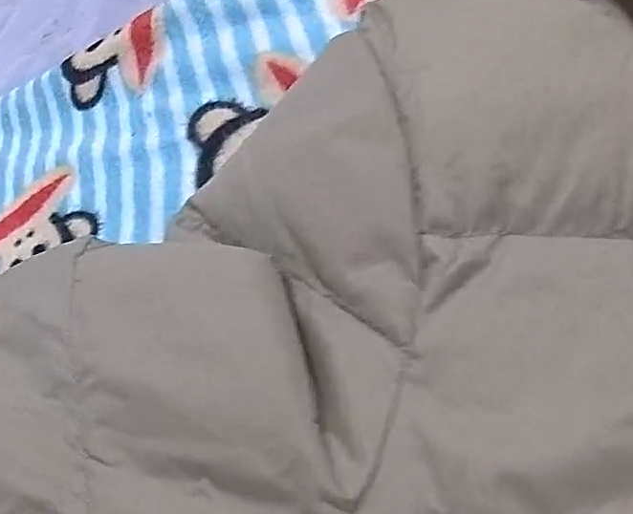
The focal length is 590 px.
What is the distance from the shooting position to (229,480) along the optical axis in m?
0.122

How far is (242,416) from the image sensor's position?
12.4 centimetres

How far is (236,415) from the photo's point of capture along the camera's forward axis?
125 millimetres

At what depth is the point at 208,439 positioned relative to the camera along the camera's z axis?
0.411 ft
